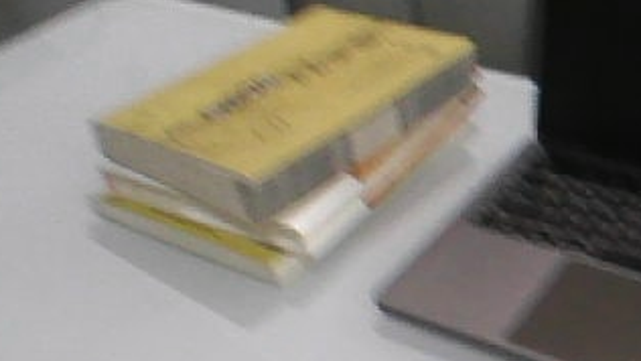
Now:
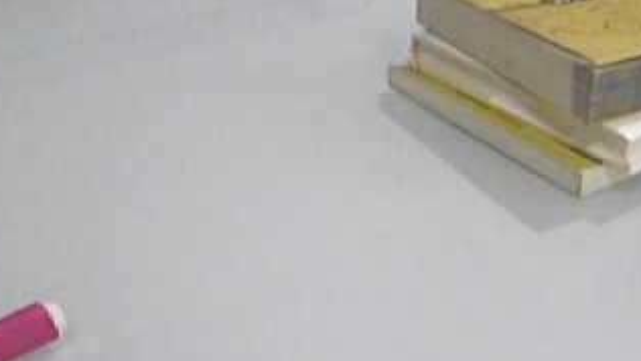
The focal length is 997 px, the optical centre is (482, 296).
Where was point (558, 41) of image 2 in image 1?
[218, 162]
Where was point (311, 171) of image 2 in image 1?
[38, 323]
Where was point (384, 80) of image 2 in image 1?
[91, 210]
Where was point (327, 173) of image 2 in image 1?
[53, 321]
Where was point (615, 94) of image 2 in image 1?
[278, 193]
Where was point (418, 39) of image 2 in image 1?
[108, 171]
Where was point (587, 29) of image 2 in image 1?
[240, 141]
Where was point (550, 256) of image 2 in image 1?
[258, 348]
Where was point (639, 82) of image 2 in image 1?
[294, 177]
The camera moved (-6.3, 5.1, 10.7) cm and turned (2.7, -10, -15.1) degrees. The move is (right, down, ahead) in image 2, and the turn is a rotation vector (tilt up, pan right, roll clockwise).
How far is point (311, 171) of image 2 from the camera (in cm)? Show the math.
Match in image 1: (38, 323)
Lens distortion: small
With the camera's turn undone = (38, 323) rotated by (-2.7, 10, 15.1) degrees = (233, 279)
Disparity in y = 279 - 171 = 108 px
Pixels from centre = 279 - 296 = -17 px
Depth = (focal length * move down - pixels from centre * move ahead) / disparity = (997 * 5.1 - (-17) * 10.7) / 108 = (5084.7 - (-181.9)) / 108 = 5266.6 / 108 = 48.8 cm
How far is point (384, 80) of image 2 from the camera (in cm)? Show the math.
Match in image 1: (91, 210)
Lens distortion: small
With the camera's turn undone = (91, 210) rotated by (-2.7, 10, 15.1) degrees = (308, 188)
Disparity in y = 188 - 80 = 108 px
Pixels from centre = 188 - 296 = -108 px
Depth = (focal length * move down - pixels from centre * move ahead) / disparity = (997 * 5.1 - (-108) * 10.7) / 108 = (5084.7 - (-1155.6)) / 108 = 6240.3 / 108 = 57.8 cm
